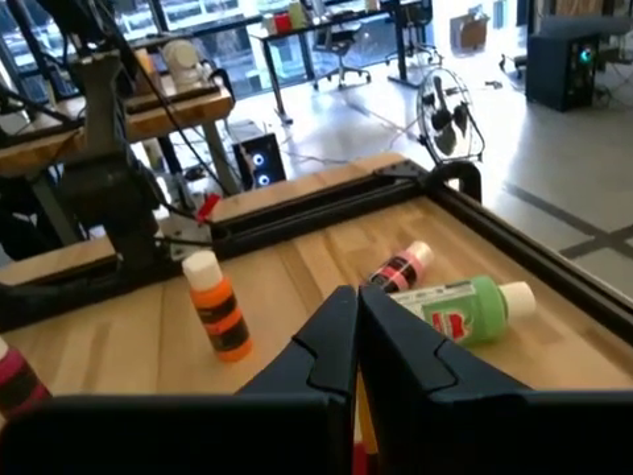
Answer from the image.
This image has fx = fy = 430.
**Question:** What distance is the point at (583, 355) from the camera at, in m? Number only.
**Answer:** 0.31

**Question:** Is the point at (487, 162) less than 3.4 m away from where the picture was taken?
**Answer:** yes

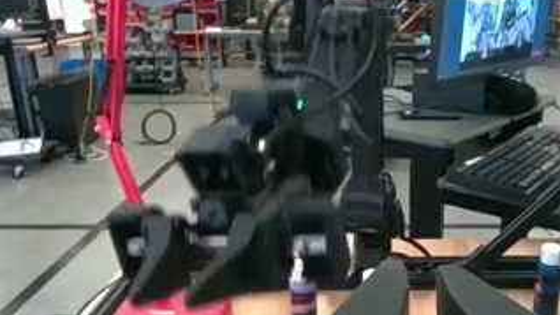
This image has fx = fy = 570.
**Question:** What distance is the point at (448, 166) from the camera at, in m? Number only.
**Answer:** 1.02

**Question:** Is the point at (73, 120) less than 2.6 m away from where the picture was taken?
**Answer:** no

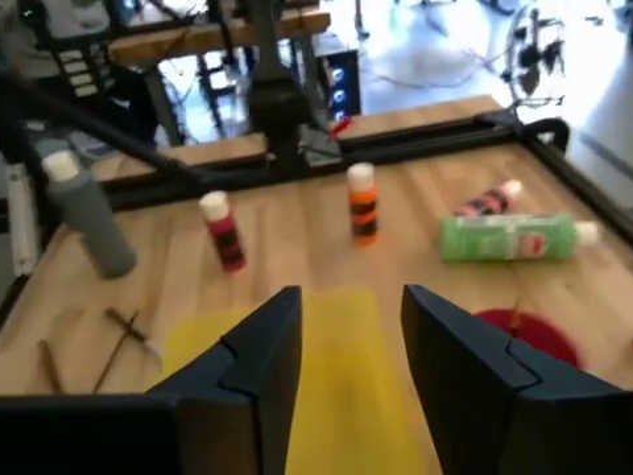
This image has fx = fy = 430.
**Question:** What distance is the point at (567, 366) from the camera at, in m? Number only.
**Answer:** 0.07

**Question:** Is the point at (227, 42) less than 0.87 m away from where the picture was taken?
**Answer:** no

